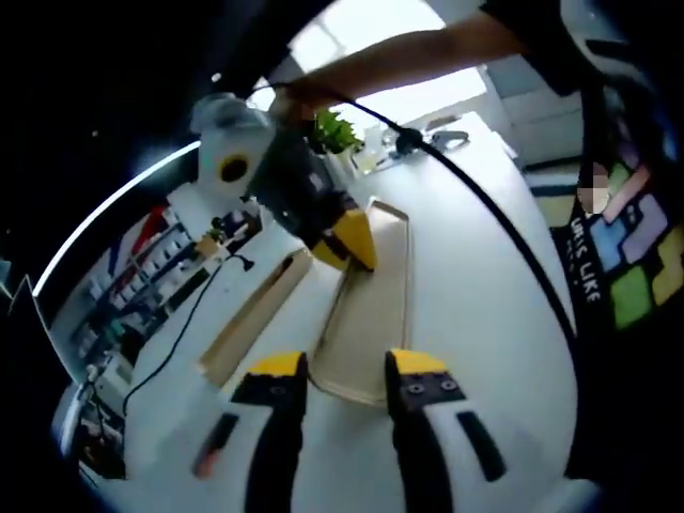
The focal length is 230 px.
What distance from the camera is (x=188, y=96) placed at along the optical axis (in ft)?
5.715

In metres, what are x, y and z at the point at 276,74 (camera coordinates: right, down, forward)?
(-0.990, -2.432, 2.211)

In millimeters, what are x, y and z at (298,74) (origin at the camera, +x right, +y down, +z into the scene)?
(-636, -2262, 2119)

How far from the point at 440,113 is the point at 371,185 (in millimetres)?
1882

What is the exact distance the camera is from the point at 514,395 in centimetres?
6.6

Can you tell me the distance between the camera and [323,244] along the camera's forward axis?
0.186m

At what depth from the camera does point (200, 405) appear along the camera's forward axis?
16.3 centimetres

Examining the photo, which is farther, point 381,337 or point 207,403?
point 207,403

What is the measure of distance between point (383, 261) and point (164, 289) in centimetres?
315.7

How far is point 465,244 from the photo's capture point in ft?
0.608

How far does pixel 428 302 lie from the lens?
0.155 m

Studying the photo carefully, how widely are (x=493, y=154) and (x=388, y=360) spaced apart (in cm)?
43.5

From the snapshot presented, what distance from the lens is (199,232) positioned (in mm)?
3974

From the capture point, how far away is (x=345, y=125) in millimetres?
910

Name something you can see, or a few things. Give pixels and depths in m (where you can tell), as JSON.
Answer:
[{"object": "small green plant", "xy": [336, 133], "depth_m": 0.905}, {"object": "black cable", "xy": [507, 223]}, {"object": "cutlery case", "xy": [371, 321], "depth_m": 0.145}, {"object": "white desk", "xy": [470, 310], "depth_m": 0.127}]

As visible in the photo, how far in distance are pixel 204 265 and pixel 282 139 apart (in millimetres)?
2844

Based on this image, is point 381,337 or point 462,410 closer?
point 462,410

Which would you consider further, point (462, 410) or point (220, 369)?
point (220, 369)
